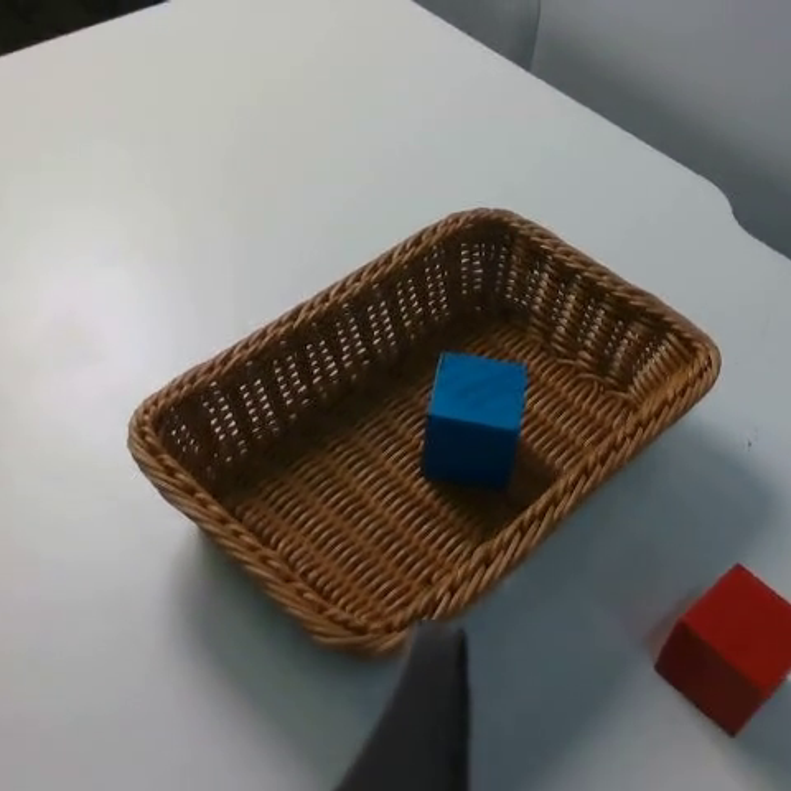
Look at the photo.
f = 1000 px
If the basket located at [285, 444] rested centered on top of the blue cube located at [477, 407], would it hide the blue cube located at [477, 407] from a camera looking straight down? Yes
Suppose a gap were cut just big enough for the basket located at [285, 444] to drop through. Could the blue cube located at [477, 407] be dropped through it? Yes
